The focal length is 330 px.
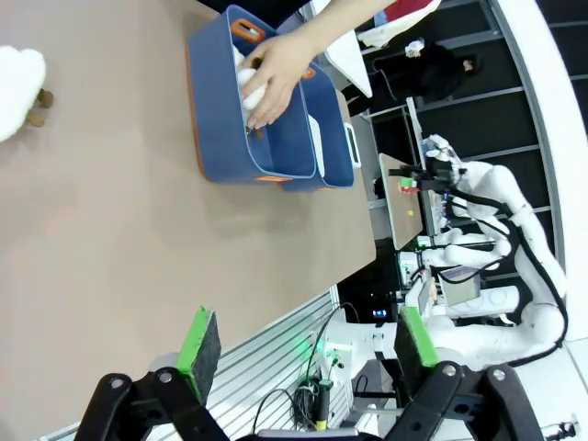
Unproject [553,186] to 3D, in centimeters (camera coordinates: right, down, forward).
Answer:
(353.9, -52.5, 353.9)

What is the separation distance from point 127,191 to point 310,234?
0.446m

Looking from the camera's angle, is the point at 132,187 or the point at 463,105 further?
the point at 463,105

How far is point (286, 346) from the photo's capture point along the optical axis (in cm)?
83.2

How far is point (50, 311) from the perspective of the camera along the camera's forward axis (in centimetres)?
25.1

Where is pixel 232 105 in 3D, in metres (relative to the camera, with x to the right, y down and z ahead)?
(-0.080, -0.159, 0.416)

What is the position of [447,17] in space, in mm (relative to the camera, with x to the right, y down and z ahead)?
(2480, -3337, 4220)

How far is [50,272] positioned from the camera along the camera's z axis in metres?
0.259

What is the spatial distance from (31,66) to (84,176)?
0.133m

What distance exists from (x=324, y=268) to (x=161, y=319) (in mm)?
459

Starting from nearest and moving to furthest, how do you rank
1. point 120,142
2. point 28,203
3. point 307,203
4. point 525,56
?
point 28,203 < point 120,142 < point 307,203 < point 525,56

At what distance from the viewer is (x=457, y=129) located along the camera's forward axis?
441.3 cm

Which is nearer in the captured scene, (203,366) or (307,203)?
(203,366)

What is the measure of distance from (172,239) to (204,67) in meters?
0.255

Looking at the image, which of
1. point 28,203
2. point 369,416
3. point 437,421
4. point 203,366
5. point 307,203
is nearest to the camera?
point 437,421

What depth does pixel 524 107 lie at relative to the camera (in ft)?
12.442

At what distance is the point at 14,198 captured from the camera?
9.13 inches

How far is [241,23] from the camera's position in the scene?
485mm

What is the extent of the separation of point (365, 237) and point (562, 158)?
13.689 ft

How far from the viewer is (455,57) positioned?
8.585 ft

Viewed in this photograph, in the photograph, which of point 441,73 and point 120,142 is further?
point 441,73

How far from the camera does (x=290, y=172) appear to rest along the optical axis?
1.971ft

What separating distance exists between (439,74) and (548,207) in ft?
8.940
